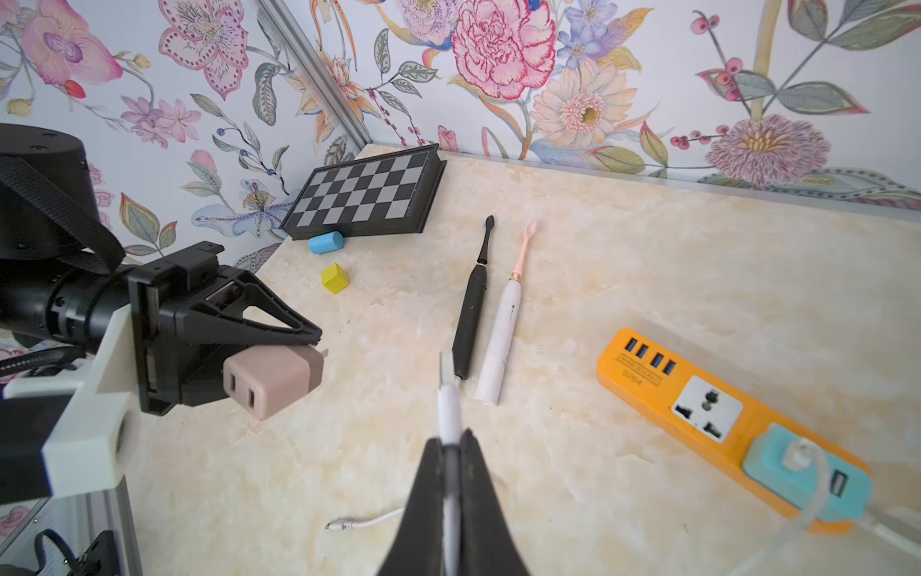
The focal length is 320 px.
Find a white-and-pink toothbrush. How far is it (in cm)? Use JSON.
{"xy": [506, 315], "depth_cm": 36.1}
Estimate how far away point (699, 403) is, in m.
0.246
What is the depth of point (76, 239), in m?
0.194
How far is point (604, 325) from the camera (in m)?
0.335
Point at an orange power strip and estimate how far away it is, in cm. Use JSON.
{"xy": [647, 375], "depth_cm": 26.9}
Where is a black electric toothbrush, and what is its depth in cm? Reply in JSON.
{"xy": [465, 337], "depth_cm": 36.7}
